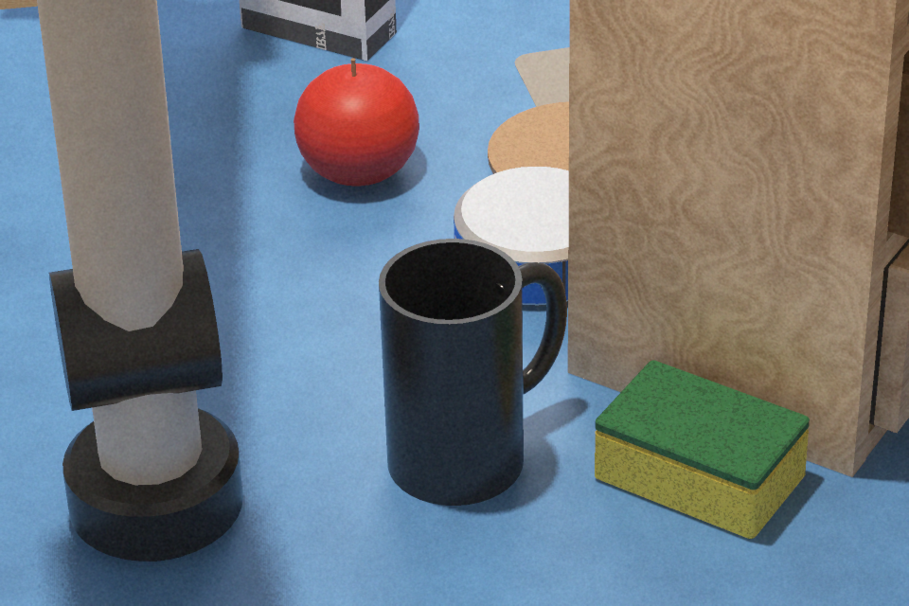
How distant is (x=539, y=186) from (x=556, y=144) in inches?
3.62

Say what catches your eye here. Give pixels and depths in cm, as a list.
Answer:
- sponge (701, 448): 119.8 cm

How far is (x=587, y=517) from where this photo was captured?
47.90 inches

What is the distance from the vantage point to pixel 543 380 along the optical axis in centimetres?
129.9

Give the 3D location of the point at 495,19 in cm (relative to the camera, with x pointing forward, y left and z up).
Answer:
(157.7, -2.5, 17.1)

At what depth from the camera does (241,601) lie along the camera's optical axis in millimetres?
1177

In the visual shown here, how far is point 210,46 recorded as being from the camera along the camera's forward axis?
1.559 metres

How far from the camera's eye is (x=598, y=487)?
1.234 metres

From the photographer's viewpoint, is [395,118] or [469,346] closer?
[469,346]

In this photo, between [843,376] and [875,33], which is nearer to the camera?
[875,33]

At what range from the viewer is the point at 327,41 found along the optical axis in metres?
1.547

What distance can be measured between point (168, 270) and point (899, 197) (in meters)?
0.324

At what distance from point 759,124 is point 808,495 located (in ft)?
0.612

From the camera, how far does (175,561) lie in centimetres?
119.9

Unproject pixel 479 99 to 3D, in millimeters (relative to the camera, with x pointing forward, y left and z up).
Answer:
(1506, -14, 117)

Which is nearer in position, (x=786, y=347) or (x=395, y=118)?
(x=786, y=347)

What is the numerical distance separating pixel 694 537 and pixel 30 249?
1.350 ft

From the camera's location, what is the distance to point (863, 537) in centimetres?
120.2
